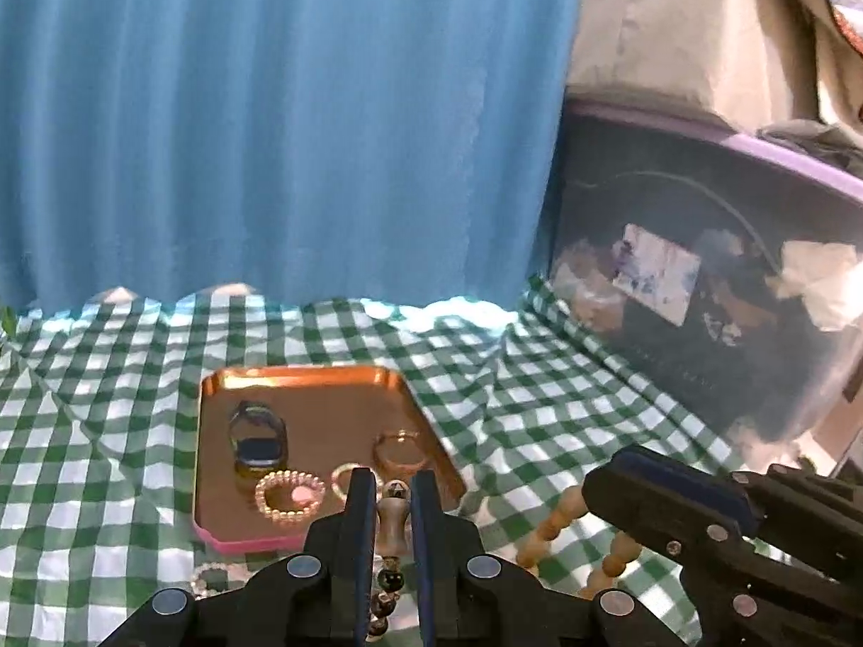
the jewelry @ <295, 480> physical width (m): 0.064
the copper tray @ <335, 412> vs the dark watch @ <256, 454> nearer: dark watch
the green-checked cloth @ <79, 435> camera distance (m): 0.384
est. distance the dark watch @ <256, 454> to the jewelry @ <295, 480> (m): 0.046
